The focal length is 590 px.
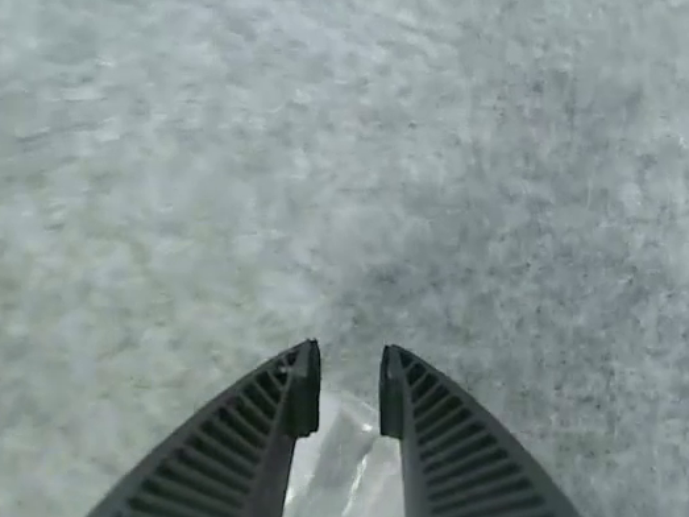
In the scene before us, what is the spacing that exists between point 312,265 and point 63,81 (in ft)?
0.353

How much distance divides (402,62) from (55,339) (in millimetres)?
146

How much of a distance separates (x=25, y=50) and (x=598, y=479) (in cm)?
23.5

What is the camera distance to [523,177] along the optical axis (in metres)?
0.199

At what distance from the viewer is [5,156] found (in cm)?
20.2

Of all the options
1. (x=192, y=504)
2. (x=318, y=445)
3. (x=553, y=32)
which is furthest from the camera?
(x=553, y=32)

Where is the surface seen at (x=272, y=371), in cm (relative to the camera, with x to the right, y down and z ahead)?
(-1.5, 2.3, 12.1)

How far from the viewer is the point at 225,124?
20.5 centimetres

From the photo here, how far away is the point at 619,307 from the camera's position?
0.614ft

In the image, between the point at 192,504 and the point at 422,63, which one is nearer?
the point at 192,504

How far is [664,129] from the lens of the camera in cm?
20.4

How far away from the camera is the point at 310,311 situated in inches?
7.36

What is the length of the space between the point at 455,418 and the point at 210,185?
0.407 ft

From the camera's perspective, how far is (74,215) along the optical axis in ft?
0.643

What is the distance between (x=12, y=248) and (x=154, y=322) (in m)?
0.052

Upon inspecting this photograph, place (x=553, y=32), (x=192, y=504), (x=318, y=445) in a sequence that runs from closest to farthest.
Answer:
(x=192, y=504)
(x=318, y=445)
(x=553, y=32)

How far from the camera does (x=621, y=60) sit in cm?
21.2

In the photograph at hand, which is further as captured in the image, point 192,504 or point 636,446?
point 636,446

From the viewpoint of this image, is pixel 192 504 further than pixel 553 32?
No

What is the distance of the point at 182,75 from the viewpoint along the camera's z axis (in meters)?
0.210

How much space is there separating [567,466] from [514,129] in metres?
0.111

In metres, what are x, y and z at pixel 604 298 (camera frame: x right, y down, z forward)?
(0.084, 0.013, 0.188)

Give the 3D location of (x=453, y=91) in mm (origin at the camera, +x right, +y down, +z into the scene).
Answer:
(39, -59, 209)
